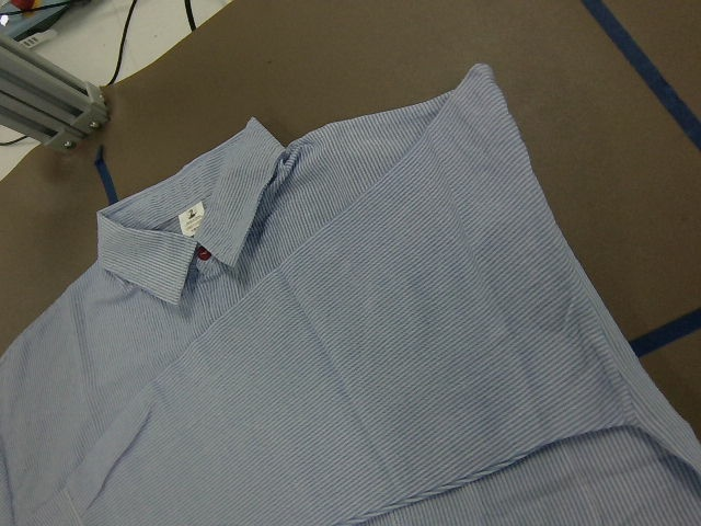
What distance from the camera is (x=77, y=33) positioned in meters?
0.674

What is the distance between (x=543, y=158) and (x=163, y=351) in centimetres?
31.4

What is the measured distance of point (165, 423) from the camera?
0.387 metres

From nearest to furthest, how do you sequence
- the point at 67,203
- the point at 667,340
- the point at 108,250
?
the point at 667,340 → the point at 108,250 → the point at 67,203

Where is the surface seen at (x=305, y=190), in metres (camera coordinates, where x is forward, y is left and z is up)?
(0.383, 0.035, 0.054)

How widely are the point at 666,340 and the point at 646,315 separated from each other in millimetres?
17

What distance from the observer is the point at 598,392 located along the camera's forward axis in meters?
0.280

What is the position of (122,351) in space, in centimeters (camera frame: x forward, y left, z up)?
(41.8, 19.0, -7.4)

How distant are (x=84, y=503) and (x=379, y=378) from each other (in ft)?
0.867

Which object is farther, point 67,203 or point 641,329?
point 67,203

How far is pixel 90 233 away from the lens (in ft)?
1.502

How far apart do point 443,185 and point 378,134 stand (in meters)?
0.069

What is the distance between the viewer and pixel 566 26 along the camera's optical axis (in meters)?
0.336

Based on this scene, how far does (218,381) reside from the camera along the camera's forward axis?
1.238 feet

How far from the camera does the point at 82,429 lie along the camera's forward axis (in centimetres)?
41.8

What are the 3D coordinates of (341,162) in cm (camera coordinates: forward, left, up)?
(37.2, 0.8, 7.3)

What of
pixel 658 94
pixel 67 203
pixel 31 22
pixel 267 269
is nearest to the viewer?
pixel 658 94

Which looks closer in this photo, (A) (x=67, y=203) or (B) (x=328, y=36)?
(B) (x=328, y=36)

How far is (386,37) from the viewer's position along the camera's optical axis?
384 mm

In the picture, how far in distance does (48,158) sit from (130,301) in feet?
0.608

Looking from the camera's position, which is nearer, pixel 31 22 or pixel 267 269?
pixel 267 269

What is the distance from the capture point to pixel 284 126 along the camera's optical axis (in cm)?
40.3

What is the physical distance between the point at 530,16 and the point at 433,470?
1.004 ft
